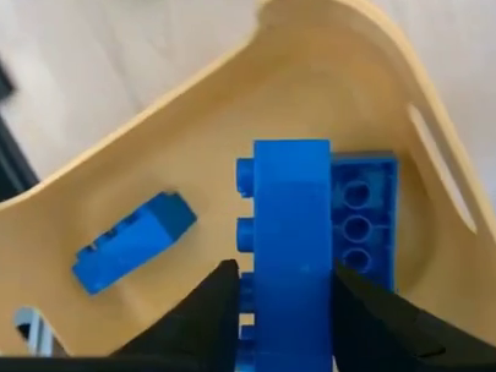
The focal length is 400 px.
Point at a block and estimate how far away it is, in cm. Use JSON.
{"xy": [151, 229], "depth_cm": 19.3}
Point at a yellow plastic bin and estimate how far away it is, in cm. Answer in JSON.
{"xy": [322, 78], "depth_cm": 17.6}
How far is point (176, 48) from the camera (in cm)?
19.3
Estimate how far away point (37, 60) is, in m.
0.217
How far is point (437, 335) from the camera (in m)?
0.064
